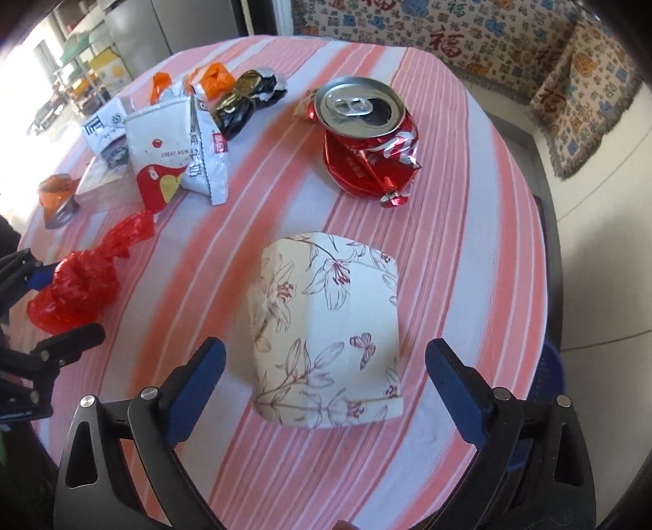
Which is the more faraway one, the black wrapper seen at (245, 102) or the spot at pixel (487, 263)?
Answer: The black wrapper seen at (245, 102).
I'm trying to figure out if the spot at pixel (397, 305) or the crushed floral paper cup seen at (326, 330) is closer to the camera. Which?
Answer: The crushed floral paper cup seen at (326, 330).
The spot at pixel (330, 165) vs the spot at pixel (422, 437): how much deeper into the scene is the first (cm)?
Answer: 3.6 centimetres.
